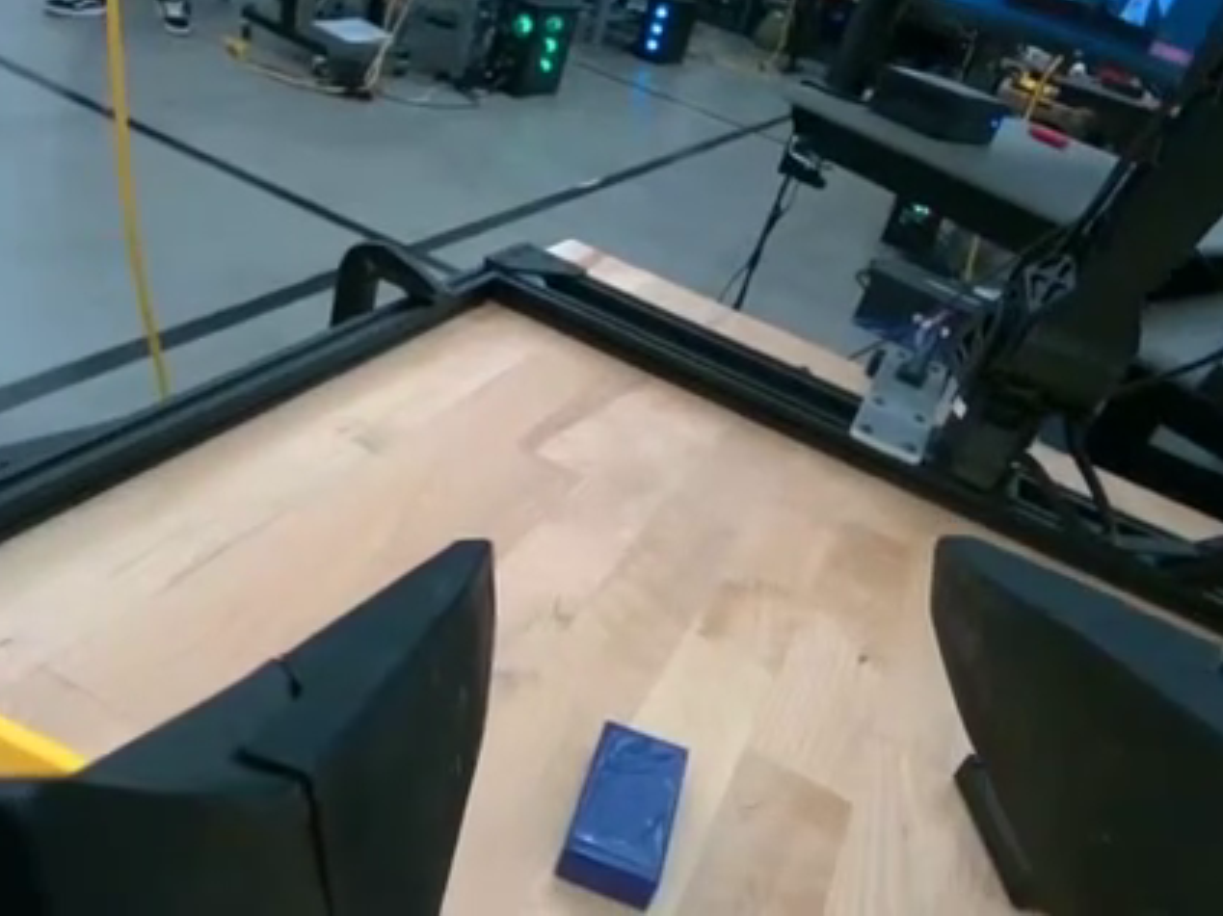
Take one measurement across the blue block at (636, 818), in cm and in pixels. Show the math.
Physical span ≈ 3.4 cm
Opposite edges: (579, 799), (673, 830)
Apparent span = sqrt((673 - 579)^2 + (830 - 799)^2) = 99 px
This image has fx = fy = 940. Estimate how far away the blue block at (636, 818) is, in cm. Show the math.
Depth = focal length * physical span / apparent span = 940 * 3.4 / 99 = 32.3 cm
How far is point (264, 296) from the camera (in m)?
2.302
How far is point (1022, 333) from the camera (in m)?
0.558
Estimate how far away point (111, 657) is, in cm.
34.4
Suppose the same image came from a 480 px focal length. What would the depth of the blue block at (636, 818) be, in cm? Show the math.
Depth = focal length * physical span / apparent span = 480 * 3.4 / 99 = 16.5 cm
